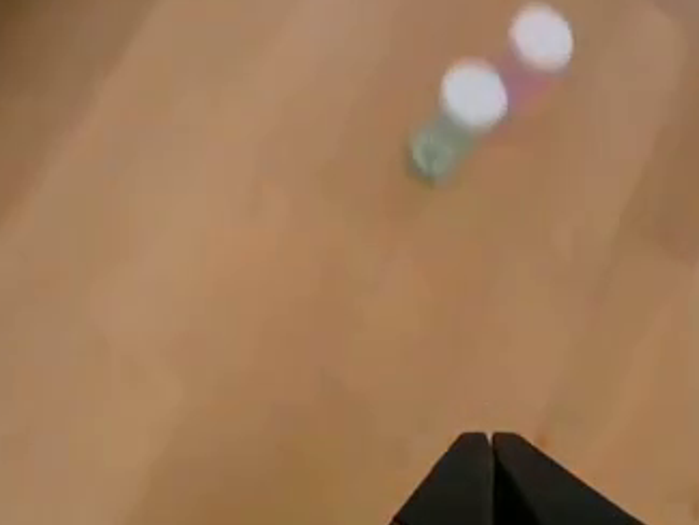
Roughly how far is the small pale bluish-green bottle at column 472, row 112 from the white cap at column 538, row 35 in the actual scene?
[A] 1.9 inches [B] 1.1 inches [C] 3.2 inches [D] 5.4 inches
[A]
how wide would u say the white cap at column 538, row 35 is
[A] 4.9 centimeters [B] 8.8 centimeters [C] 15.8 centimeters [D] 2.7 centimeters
[D]
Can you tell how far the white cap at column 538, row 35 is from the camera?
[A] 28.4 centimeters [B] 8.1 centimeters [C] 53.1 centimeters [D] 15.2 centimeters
[A]
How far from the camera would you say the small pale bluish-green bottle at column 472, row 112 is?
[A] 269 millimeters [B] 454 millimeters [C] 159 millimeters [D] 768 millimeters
[A]
